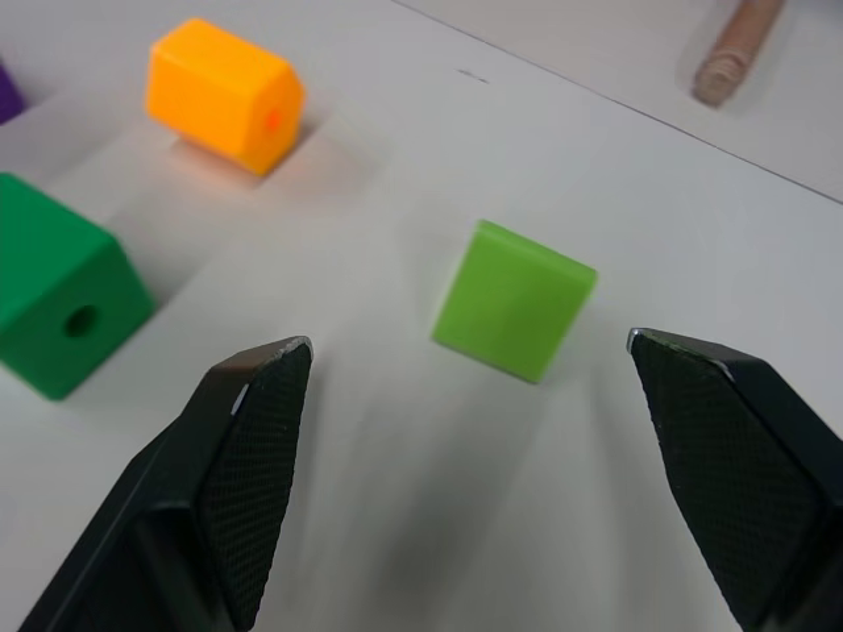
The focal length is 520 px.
How wide is the light green block at <513, 300>, so I know how far to open the claw?
Answer: 1.1 inches, roughly.
